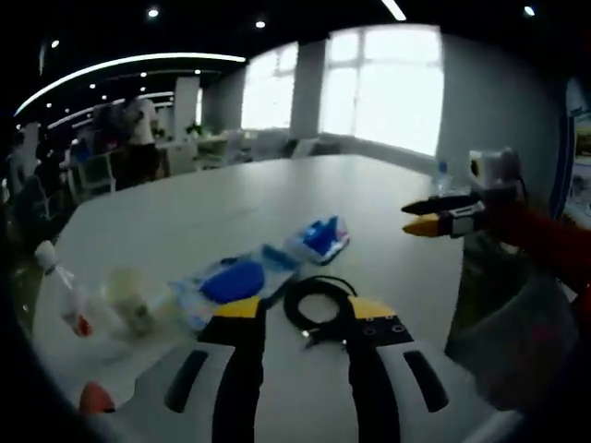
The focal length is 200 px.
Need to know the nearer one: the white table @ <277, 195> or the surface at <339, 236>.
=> the surface at <339, 236>
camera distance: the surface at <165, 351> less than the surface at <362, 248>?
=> yep
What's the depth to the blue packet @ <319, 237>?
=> approximately 15.8 inches
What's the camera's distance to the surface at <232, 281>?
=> approximately 11.5 inches
